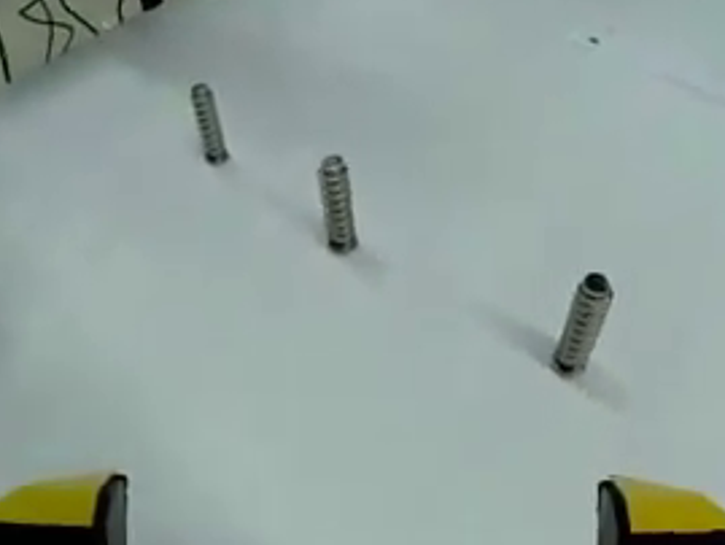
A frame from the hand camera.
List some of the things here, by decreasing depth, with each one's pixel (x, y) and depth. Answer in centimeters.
1. metal spring: [203, 101], 35.4 cm
2. metal spring: [332, 174], 27.9 cm
3. metal spring: [591, 300], 21.2 cm

